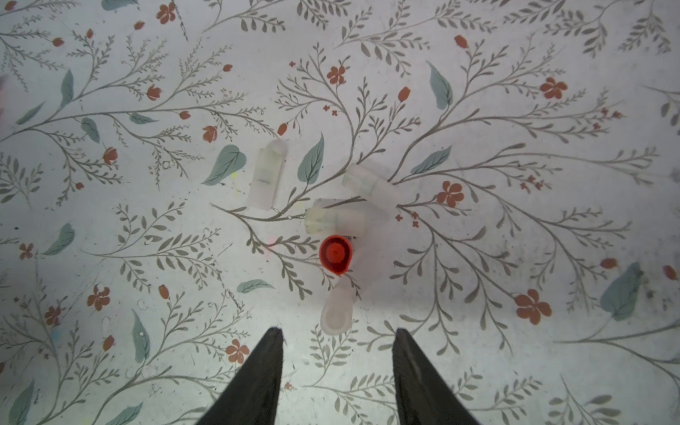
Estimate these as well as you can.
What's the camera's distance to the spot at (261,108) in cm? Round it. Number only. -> 17
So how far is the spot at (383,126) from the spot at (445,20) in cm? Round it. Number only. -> 8
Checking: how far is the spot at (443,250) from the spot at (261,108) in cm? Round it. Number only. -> 15
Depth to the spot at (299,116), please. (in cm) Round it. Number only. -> 16
